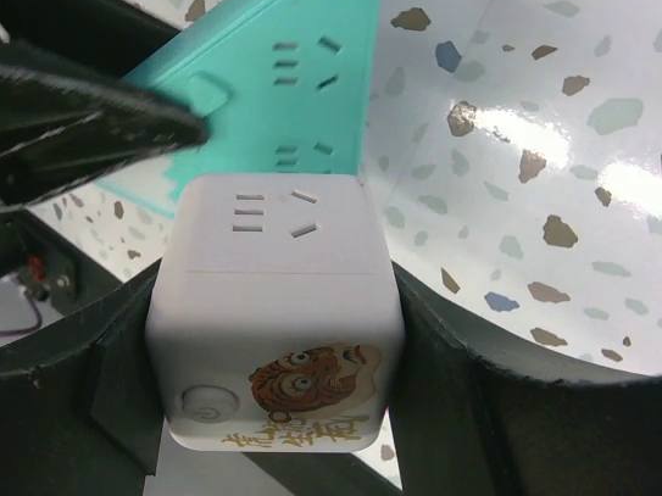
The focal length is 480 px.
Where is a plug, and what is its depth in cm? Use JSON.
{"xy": [276, 330], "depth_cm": 9.7}
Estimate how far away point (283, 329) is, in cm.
9.7
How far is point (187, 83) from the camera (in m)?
0.166
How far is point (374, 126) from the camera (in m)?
0.276
